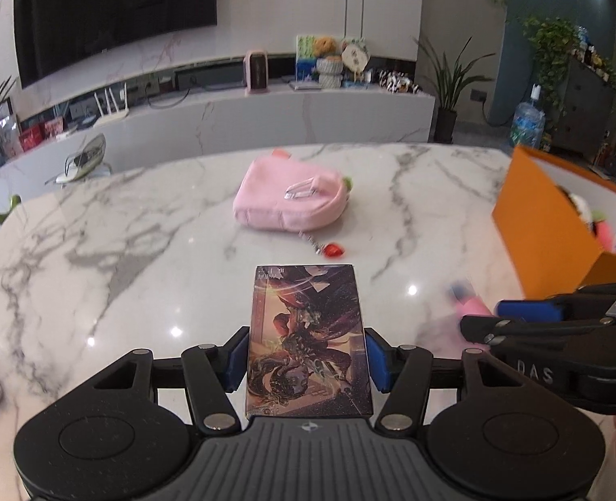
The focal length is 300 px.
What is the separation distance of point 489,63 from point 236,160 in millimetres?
2242

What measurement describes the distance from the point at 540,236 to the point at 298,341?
0.28 metres

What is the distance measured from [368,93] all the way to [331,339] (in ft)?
5.23

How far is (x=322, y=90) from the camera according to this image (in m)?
1.40

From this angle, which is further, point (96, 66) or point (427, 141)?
point (427, 141)

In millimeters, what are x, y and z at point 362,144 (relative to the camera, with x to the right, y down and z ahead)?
(105, -206, 556)

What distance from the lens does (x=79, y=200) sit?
42.0 cm

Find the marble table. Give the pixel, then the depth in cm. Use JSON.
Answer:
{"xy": [125, 255], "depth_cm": 31.4}

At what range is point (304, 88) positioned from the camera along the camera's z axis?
141.9 centimetres

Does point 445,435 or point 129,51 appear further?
point 129,51

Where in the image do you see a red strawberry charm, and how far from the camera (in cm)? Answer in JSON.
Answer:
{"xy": [334, 251], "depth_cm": 31.1}

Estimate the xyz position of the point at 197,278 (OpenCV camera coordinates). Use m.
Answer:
(-0.112, 0.028, 0.289)

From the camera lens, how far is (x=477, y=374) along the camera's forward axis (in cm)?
7.5

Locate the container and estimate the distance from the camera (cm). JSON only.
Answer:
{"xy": [542, 230], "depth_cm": 24.9}

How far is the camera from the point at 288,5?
4.031 feet

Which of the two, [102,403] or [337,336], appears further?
[337,336]

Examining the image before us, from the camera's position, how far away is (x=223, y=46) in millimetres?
1318

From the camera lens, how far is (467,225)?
0.37 meters

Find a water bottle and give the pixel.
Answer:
(528,121)

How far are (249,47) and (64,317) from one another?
5.339 ft

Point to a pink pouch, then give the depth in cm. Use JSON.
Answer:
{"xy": [289, 202], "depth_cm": 31.7}

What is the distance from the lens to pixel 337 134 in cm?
155.6

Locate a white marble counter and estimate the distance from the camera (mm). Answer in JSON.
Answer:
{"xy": [267, 109], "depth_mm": 1379}
